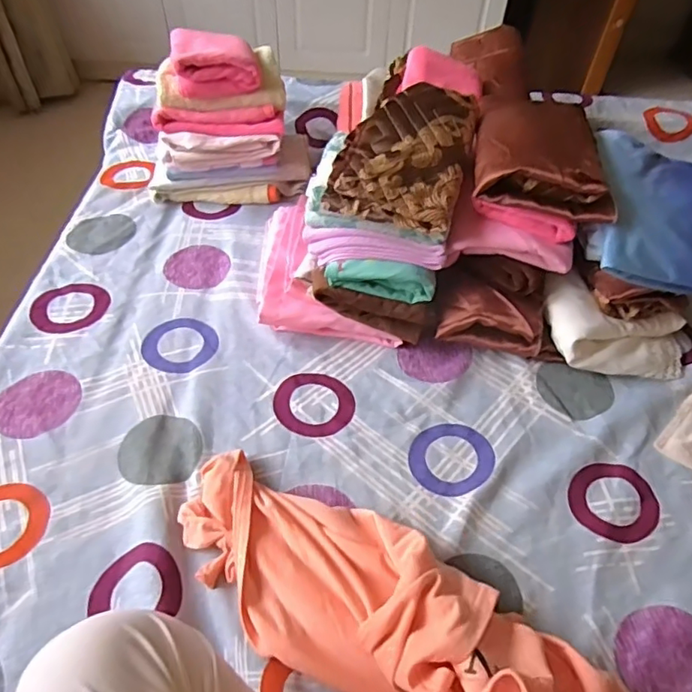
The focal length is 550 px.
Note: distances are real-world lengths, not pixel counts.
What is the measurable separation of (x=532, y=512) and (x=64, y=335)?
59.8cm

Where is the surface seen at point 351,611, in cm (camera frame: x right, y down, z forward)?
(0.5, 23.6, 49.0)

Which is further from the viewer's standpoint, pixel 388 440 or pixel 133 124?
pixel 133 124

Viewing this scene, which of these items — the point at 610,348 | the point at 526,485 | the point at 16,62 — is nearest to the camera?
the point at 526,485

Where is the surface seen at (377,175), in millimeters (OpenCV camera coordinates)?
(34, -188, 609)

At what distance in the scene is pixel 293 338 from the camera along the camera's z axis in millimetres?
712

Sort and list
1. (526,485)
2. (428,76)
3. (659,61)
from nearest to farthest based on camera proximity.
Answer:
1. (526,485)
2. (428,76)
3. (659,61)

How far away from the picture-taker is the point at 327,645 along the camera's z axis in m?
0.486

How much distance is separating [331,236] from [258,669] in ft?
1.465

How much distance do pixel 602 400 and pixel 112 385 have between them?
0.589m

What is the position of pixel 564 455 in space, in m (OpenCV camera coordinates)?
(0.242, 0.121, 0.612)

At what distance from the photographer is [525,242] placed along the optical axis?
628 mm

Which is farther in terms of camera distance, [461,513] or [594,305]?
[594,305]

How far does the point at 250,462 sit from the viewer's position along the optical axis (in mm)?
602

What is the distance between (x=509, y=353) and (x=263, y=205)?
45.3 cm

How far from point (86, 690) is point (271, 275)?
0.499 meters

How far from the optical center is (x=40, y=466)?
1.950ft

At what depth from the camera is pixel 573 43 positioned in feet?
5.459

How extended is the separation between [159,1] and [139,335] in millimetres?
1385

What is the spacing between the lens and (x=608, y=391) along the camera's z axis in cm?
67.4

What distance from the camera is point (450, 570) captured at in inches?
20.03

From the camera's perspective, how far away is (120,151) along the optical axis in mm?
952

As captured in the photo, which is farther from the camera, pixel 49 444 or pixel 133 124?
pixel 133 124
